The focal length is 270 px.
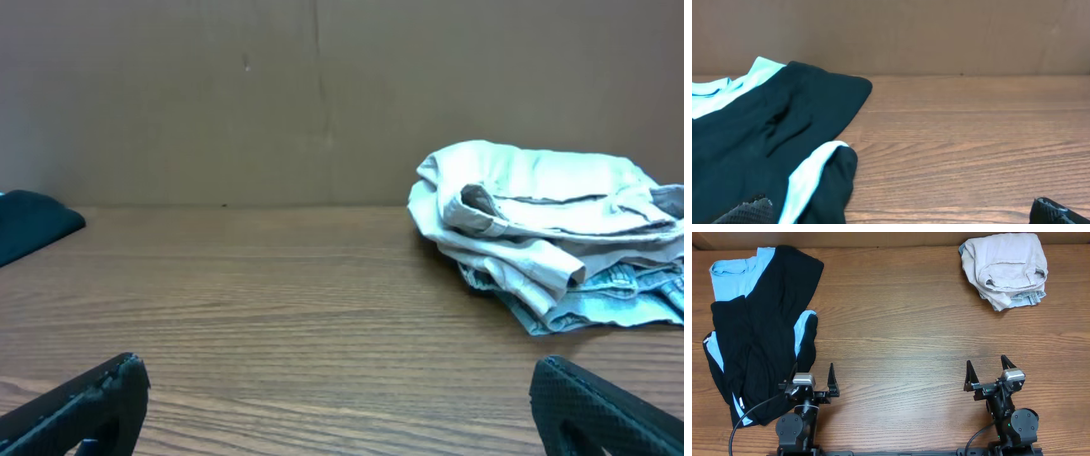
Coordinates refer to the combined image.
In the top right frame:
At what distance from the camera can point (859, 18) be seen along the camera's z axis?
545 mm

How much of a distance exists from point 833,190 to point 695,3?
48.6 cm

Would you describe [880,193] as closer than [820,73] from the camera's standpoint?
Yes

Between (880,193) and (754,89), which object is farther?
(754,89)

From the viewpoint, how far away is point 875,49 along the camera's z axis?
1.917 ft

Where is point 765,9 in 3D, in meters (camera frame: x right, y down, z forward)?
(-0.243, -0.198, 0.536)

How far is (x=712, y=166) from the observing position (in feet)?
1.022

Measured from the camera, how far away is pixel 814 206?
0.935 ft

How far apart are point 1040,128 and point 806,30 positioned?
47.3cm

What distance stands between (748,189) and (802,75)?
0.983 ft

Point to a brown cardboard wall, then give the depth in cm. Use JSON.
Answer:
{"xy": [909, 9], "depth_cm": 53.3}

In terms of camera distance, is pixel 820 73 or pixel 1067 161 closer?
pixel 1067 161

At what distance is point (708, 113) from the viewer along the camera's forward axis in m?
0.430

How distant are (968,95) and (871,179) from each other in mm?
288

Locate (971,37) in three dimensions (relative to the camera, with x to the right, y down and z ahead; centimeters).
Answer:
(17.0, -15.7, 56.8)

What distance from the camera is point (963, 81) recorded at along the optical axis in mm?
591

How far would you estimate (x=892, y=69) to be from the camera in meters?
0.614

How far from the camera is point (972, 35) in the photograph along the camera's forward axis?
0.566 metres
